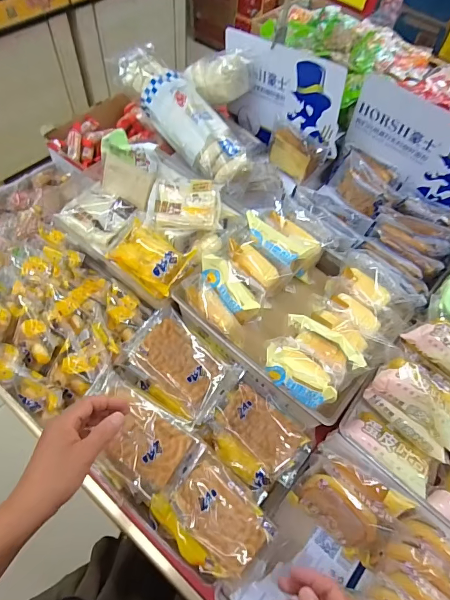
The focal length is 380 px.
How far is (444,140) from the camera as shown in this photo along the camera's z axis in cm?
64.7

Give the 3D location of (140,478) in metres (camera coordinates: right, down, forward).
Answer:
(-0.110, 0.233, 0.500)

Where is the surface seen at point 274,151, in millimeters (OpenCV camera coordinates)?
(107, -324, 836)

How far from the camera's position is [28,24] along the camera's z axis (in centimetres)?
153.3

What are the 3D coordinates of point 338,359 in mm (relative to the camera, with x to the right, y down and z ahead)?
(155, 82, 528)

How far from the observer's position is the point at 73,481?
0.36 metres

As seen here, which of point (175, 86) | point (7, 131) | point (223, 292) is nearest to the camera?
point (223, 292)

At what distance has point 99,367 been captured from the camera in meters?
0.58

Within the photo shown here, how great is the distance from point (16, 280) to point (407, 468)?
2.163 ft

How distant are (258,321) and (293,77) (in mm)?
475

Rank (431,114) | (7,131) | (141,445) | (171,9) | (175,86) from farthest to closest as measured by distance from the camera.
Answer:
1. (171,9)
2. (7,131)
3. (175,86)
4. (431,114)
5. (141,445)

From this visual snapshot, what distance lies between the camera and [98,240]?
26.68 inches

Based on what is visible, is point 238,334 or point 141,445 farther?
point 238,334

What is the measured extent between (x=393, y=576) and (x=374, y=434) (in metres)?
0.17

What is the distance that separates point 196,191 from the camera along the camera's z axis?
2.273 feet

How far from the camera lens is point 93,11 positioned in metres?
1.68

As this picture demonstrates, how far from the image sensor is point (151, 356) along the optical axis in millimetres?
578

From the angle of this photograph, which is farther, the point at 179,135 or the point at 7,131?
the point at 7,131

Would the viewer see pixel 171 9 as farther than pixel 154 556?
Yes

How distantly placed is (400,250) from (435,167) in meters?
0.16

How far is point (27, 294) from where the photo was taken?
2.122ft

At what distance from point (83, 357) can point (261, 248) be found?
12.62 inches

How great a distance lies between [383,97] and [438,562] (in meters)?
0.70
